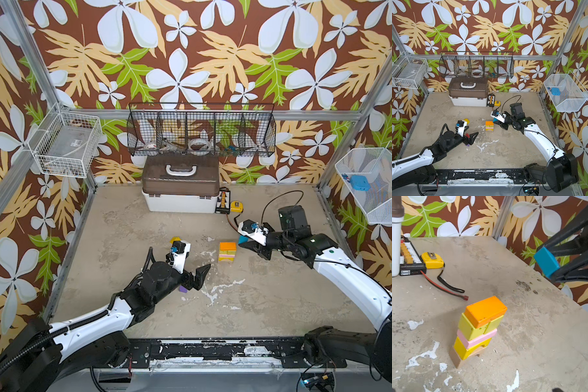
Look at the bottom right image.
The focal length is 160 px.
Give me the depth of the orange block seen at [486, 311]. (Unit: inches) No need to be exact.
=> 8 inches, roughly.
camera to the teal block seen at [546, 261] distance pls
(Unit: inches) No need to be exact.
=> About 7 inches.
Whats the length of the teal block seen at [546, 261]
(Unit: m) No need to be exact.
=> Best guess, 0.03 meters.
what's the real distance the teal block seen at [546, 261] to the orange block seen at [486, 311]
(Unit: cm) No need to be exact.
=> I get 9 centimeters.
